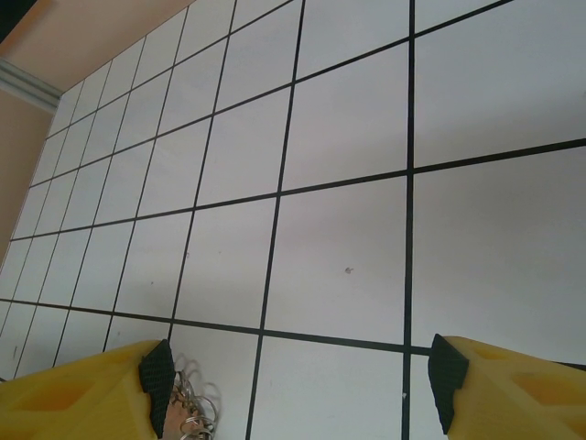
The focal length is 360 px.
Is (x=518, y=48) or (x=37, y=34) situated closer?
(x=518, y=48)

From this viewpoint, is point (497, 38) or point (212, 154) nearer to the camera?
point (497, 38)

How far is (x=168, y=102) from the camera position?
427mm

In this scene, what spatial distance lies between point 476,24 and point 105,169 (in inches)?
17.56

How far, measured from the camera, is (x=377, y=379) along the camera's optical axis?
190 mm

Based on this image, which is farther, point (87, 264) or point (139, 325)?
point (87, 264)

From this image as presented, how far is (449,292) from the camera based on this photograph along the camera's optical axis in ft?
0.596

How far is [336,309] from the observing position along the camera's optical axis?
0.216 metres

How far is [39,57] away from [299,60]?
59.5 centimetres

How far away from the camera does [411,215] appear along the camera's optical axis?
20.6cm

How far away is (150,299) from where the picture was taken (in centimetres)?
33.0

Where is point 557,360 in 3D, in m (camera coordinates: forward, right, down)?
(0.149, 0.110, 0.057)

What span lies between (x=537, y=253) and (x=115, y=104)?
0.551m

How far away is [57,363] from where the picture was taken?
1.312 feet

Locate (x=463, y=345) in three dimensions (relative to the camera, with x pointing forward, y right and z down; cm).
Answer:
(8.1, 3.9, 2.7)

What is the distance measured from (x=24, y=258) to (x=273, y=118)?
1.648 ft

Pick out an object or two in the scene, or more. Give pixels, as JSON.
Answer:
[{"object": "keyrings", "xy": [192, 412]}]

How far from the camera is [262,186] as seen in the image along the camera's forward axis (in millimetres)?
287
